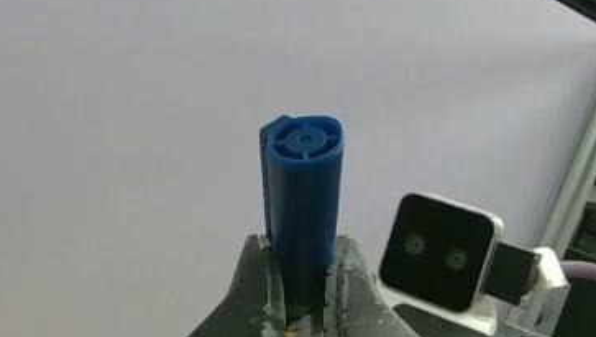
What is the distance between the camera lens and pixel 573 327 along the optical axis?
0.960 m

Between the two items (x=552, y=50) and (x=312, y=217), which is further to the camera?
(x=552, y=50)

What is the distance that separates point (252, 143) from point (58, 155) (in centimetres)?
20.7

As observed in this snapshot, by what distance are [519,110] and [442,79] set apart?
10.6cm

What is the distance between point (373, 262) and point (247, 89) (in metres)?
0.245

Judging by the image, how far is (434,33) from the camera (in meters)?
0.836

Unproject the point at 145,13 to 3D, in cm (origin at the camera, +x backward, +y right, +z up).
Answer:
(-77.0, -16.5, 16.7)

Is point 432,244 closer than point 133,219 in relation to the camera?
Yes

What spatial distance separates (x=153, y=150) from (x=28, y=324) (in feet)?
0.732

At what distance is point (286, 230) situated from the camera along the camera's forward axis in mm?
116

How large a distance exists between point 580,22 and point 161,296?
0.601 metres

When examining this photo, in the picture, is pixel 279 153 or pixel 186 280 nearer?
pixel 279 153

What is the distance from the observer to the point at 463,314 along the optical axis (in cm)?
28.6

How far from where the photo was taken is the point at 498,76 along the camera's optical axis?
852 millimetres

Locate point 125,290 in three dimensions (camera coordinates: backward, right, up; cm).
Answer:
(-76.7, -18.5, -13.0)

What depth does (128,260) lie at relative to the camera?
2.517 ft

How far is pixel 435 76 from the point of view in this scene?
836mm

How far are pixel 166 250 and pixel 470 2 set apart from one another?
1.502 feet

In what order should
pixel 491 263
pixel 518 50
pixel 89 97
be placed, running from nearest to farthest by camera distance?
pixel 491 263 → pixel 89 97 → pixel 518 50

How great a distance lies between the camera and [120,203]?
0.766 m

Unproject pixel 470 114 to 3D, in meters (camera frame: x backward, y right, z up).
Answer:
(-0.845, 0.207, 0.065)

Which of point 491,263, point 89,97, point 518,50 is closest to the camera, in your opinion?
point 491,263

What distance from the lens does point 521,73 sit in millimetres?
858
